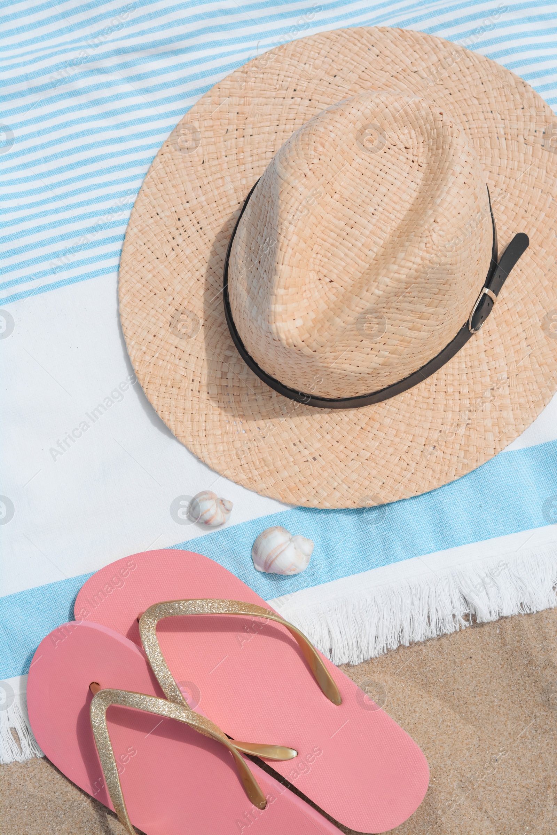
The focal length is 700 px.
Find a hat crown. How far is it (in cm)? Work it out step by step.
Position in the image: (361, 246)
Opposite edges: (294, 387), (429, 103)
Size in the image = √((429 - 294)² + (387 - 103)²) = 314 px
Physical size ≈ 17.7 cm
Depth = focal length × physical size / size in the image = 700 × 17.7 / 314 = 39.5 cm
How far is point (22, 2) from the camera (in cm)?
59.4
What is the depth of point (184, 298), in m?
0.48
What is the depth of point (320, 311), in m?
0.39
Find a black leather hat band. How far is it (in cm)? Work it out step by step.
Position in the image: (430, 366)
Opposite edges: (252, 368), (525, 248)
Size in the image = √((525 - 252)² + (368 - 248)²) = 298 px
Physical size ≈ 18.7 cm
Depth = focal length × physical size / size in the image = 700 × 18.7 / 298 = 43.9 cm
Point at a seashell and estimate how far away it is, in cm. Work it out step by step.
Position in the image: (281, 552)
Opposite edges: (251, 550), (311, 553)
Size in the image = √((311 - 251)² + (553 - 550)²) = 60 px
Physical size ≈ 4.3 cm
Depth = focal length × physical size / size in the image = 700 × 4.3 / 60 = 50.2 cm
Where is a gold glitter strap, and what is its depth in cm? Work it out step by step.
Position in the image: (221, 610)
Opposite edges: (139, 626), (321, 661)
Size in the image = √((321 - 139)² + (661 - 626)²) = 185 px
Physical size ≈ 12.3 cm
Depth = focal length × physical size / size in the image = 700 × 12.3 / 185 = 46.5 cm
